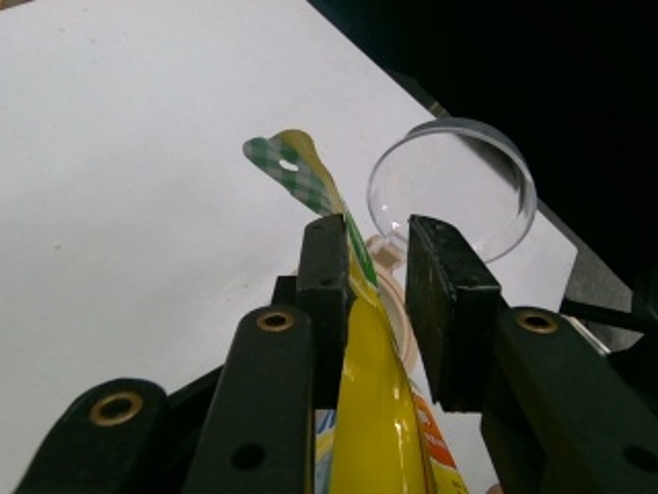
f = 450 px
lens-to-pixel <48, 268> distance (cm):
26.3
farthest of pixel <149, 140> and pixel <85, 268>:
pixel <149, 140>
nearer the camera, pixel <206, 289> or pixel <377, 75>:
pixel <206, 289>
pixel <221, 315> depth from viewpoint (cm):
29.5
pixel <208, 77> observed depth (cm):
37.4
